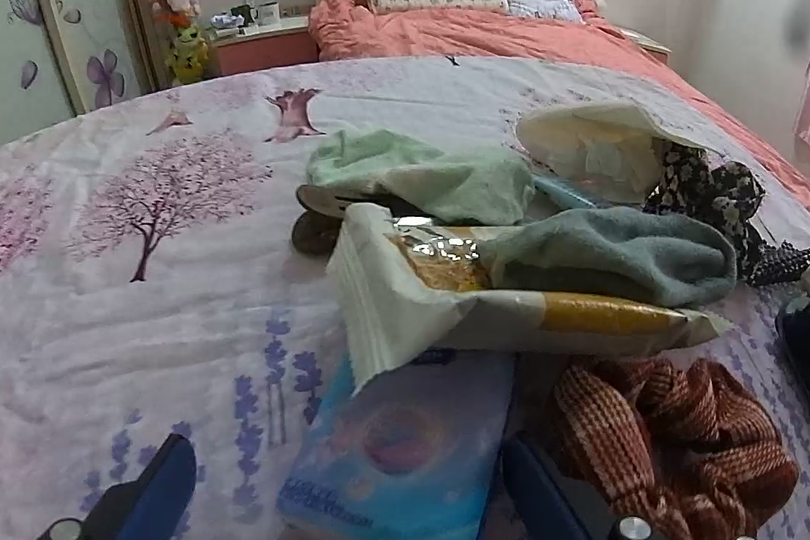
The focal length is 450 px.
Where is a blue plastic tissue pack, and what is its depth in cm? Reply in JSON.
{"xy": [391, 473], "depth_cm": 11.0}
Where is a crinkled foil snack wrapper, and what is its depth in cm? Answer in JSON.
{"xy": [416, 290], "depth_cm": 9.9}
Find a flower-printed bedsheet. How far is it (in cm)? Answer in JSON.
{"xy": [102, 287], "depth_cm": 18.9}
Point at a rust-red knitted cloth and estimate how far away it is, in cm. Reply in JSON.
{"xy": [633, 401], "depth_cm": 10.9}
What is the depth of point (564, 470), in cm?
11.3
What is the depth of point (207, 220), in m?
0.21
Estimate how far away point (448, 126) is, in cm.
27.1
